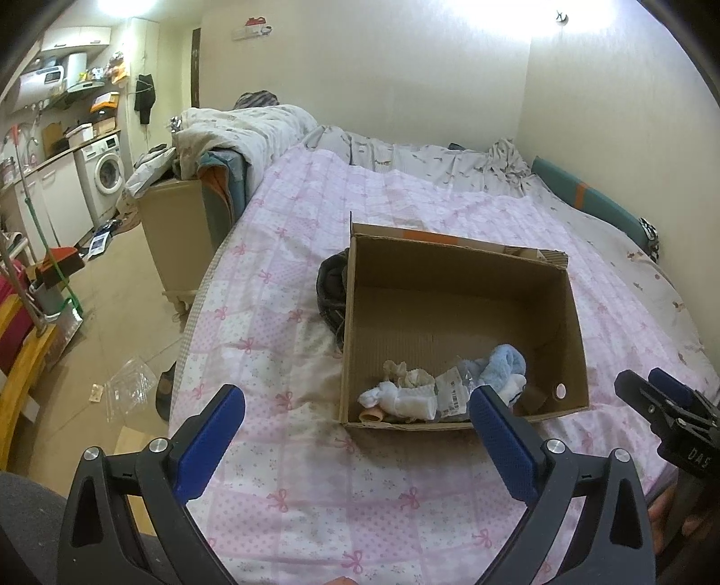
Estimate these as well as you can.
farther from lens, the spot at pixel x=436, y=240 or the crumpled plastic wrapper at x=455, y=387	the spot at pixel x=436, y=240
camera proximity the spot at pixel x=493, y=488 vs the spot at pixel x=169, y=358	the spot at pixel x=493, y=488
